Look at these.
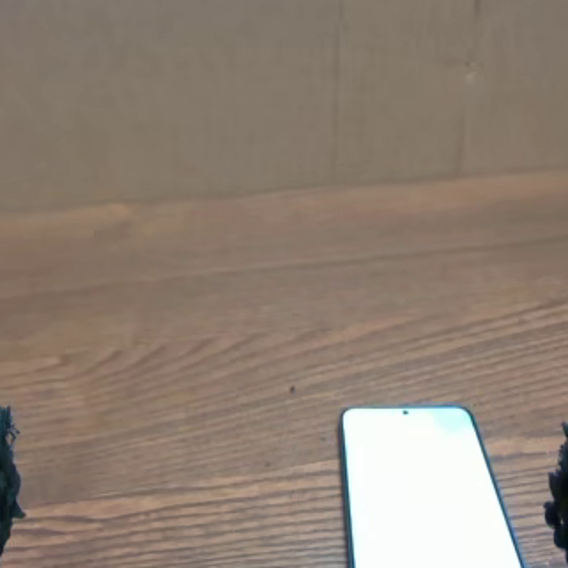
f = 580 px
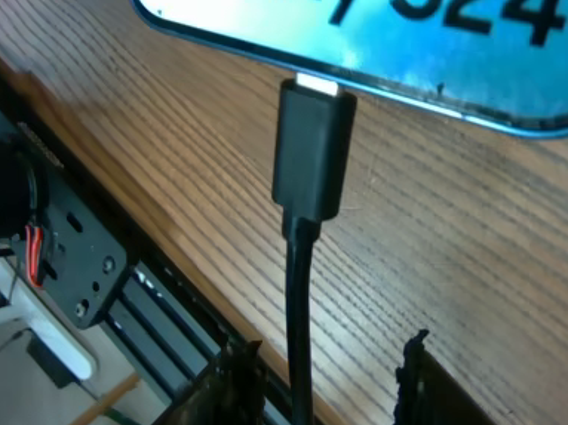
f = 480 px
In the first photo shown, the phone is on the right.
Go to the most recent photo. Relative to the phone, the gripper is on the left.
